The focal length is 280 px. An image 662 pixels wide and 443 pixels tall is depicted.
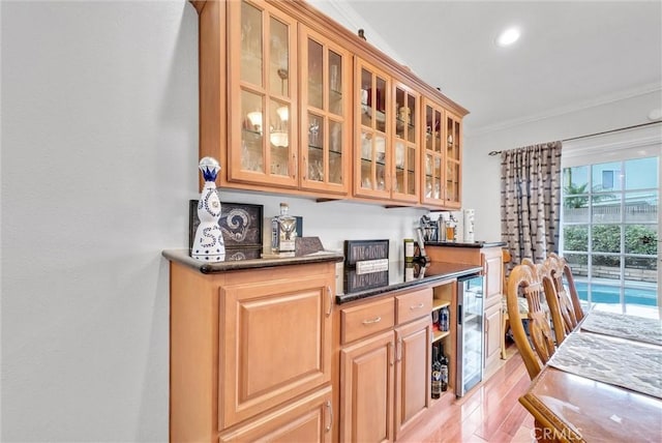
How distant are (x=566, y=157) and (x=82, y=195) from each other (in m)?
4.21

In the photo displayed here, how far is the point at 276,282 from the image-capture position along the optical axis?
973 millimetres

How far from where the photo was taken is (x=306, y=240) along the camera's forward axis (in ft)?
5.07

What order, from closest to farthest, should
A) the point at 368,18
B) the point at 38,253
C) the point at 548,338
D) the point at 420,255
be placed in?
the point at 38,253
the point at 548,338
the point at 368,18
the point at 420,255

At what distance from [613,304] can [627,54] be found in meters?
2.37

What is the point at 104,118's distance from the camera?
108cm

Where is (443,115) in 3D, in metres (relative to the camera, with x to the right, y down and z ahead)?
(0.95, -0.90, 2.38)

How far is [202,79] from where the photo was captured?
128 centimetres

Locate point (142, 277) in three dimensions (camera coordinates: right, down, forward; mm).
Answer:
(-779, 233, 1159)

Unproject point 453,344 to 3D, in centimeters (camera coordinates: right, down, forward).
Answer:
(90, 90, 207)

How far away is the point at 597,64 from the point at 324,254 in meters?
3.00

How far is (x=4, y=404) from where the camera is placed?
915mm

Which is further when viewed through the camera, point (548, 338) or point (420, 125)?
point (420, 125)

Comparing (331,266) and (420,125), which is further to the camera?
(420,125)

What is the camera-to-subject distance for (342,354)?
1.26 m

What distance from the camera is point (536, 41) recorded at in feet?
7.02

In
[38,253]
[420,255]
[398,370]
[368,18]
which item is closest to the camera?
[38,253]

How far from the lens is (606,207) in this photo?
2.95 meters

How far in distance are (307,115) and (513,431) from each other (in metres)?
2.25

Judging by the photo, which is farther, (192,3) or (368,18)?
(368,18)

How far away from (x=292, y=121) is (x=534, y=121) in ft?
10.9

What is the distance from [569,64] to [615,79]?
1.98 ft

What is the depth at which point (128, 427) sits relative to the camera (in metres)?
1.13
